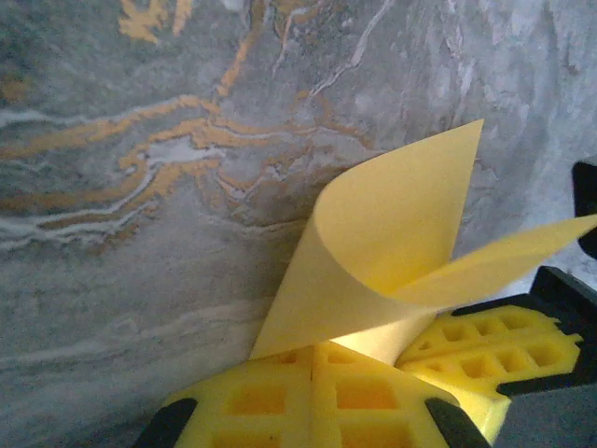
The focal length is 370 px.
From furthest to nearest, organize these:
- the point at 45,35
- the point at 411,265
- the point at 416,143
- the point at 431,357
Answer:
1. the point at 431,357
2. the point at 411,265
3. the point at 416,143
4. the point at 45,35

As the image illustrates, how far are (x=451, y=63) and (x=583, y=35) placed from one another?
4.67 inches

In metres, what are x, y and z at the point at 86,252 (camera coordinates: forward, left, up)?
(0.046, 0.028, -0.004)

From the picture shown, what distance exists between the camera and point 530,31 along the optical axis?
119mm

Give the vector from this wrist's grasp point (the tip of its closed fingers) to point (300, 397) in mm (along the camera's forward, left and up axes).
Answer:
(-29, 2, 5)

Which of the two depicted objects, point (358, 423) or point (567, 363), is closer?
point (358, 423)

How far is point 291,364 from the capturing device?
7.6 cm

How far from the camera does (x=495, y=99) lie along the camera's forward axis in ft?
0.39

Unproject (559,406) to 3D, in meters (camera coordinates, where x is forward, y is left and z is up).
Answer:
(0.116, -0.082, -0.058)

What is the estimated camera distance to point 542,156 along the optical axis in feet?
0.62

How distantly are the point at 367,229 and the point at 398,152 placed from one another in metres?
0.02

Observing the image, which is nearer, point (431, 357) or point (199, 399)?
point (199, 399)

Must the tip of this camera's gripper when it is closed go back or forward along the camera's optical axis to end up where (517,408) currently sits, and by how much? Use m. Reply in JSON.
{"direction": "forward", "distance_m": 0.023}

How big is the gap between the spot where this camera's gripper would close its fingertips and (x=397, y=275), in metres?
0.04

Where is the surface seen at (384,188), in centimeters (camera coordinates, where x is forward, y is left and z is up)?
(8.9, -2.0, 0.9)

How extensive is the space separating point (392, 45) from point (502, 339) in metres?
0.12

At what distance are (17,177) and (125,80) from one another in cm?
1.6

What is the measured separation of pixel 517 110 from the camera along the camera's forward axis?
0.14m

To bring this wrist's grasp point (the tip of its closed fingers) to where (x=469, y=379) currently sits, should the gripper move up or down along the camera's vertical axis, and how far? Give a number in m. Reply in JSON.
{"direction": "down", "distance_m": 0.019}

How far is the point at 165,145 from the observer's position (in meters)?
0.05

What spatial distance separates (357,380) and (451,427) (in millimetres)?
20

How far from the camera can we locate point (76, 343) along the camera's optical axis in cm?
5.0

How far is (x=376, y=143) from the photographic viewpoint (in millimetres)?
81

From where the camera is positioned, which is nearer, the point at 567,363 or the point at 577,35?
the point at 567,363

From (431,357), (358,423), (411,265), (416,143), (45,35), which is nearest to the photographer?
(45,35)

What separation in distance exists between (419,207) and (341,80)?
0.05 m

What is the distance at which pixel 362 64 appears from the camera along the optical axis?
0.07m
